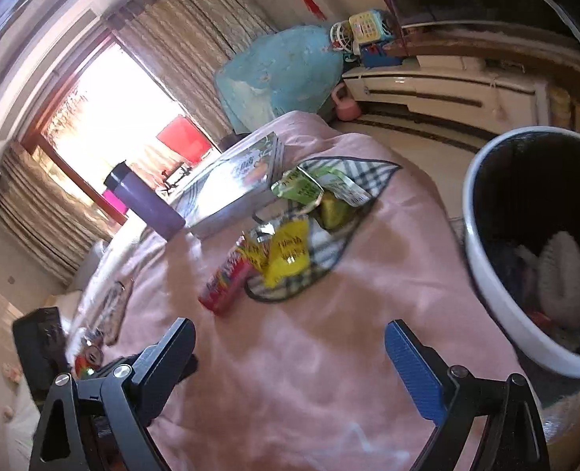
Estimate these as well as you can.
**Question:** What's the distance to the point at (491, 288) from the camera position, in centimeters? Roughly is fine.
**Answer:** Around 10 centimeters

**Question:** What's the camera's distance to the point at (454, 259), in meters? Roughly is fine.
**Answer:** Around 0.13 meters

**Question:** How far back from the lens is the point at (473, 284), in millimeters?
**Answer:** Around 117 millimeters

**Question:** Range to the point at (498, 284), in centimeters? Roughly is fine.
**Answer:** Around 9 centimeters

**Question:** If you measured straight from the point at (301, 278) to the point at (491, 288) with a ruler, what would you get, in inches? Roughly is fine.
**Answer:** Around 6 inches

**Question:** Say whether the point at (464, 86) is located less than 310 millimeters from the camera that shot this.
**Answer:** No

